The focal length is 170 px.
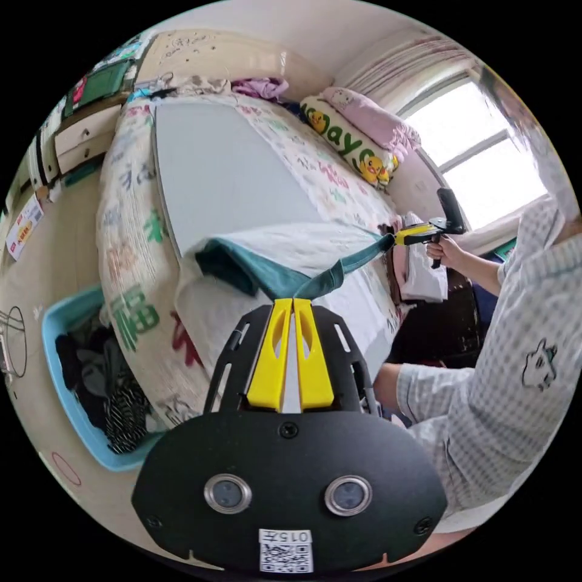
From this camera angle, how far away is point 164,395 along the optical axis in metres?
0.213

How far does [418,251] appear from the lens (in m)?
0.616

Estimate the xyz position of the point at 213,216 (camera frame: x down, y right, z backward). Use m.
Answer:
(-0.180, -0.178, -0.335)

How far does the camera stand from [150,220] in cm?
27.2

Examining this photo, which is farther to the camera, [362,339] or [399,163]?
[399,163]

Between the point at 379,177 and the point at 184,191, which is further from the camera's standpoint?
the point at 379,177

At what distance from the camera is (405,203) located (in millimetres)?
1327

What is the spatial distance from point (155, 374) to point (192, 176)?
46.3 centimetres

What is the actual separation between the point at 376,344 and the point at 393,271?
391 millimetres

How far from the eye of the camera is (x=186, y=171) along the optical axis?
1.073 feet

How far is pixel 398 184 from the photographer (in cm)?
127.9

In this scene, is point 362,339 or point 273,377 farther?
point 362,339

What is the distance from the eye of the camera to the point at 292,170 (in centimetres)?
57.5

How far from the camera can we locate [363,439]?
0.136 feet

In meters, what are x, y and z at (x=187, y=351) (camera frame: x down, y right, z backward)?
(0.095, -0.183, -0.254)

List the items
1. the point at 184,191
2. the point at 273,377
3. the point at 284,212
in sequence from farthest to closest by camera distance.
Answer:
the point at 284,212 → the point at 184,191 → the point at 273,377

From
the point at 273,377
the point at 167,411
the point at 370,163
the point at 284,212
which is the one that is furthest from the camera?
the point at 370,163

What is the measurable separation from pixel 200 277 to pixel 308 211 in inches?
15.83

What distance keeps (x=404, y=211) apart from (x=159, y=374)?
2.037 m

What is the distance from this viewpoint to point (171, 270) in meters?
0.278

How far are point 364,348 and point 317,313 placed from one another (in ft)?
1.366

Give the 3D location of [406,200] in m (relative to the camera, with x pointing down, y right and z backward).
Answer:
(-0.953, 1.135, -1.307)

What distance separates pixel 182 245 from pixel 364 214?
0.851 metres
